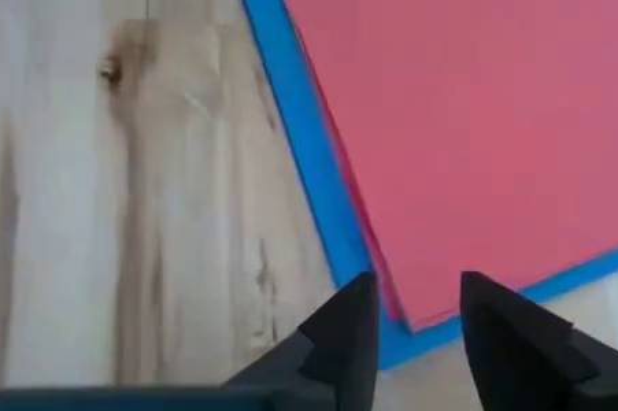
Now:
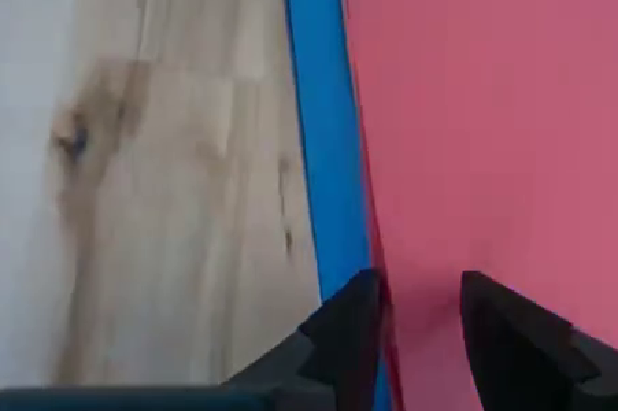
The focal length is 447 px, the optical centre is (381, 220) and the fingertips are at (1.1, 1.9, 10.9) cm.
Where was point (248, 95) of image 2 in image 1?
[227, 35]
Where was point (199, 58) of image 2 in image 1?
[190, 11]
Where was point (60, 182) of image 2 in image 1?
[110, 103]
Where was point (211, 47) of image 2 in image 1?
[197, 6]
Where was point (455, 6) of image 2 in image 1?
out of view
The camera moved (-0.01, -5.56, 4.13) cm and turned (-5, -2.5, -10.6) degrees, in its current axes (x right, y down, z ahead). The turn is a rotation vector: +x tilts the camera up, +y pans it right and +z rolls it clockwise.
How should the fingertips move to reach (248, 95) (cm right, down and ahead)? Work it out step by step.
Same point in image 1: (227, 35)
Lens distortion: small
Without the rotation = (227, 35) rotated by (5, 2.5, 10.6) degrees = (283, -34)
Disparity in y = -34 - 95 = -129 px
Pixels from centre = -34 - 220 = -254 px
Depth = (focal length * move down - pixels from centre * move ahead) / disparity = (447 * (-5.56) - (-254) * 4.13) / (-129) = (-2485.32 - (-1049.02)) / (-129) = -1436.3 / (-129) = 11.1 cm
Right of the camera = (x - centre x) * depth / focal length = (248 - 381) * 11.1 / 447 = -3.3 cm
Down from the camera = (y - centre y) * depth / focal length = (95 - 220) * 11.1 / 447 = -3.1 cm
Offset = (right, down, depth) - fingertips = (-3.3, -3.1, 11.1) - (1.1, 1.9, 10.9) = (-4.4, -5.0, 0.2) cm
Would closing now pinch that exact spot? no
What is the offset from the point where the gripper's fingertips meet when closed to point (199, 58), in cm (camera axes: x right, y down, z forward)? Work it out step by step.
Same point in image 1: (190, 11)
Lens distortion: small
Without the rotation = (190, 11) rotated by (5, 2.5, 10.6) degrees = (250, -66)
Disparity in y = -66 - 58 = -124 px
Pixels from centre = -66 - 220 = -286 px
Depth = (focal length * move down - pixels from centre * move ahead) / disparity = (447 * (-5.56) - (-286) * 4.13) / (-124) = (-2485.32 - (-1181.18)) / (-124) = -1304.14 / (-124) = 10.5 cm
Right of the camera = (x - centre x) * depth / focal length = (199 - 381) * 10.5 / 447 = -4.3 cm
Down from the camera = (y - centre y) * depth / focal length = (58 - 220) * 10.5 / 447 = -3.8 cm
Offset = (right, down, depth) - fingertips = (-4.3, -3.8, 10.5) - (1.1, 1.9, 10.9) = (-5.4, -5.7, -0.4) cm
Would closing now pinch that exact spot? no
